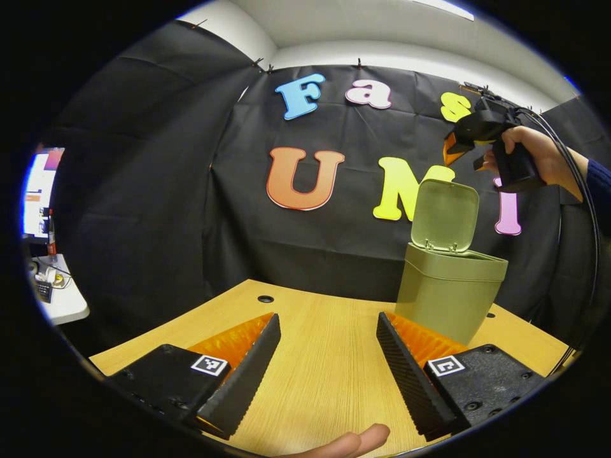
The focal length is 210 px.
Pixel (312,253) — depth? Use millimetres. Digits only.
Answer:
760
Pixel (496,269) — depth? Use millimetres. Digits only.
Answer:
224
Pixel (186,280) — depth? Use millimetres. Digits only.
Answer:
688
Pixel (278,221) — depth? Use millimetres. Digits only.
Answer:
773
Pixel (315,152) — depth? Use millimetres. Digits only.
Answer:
782
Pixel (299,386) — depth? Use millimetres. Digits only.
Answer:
239
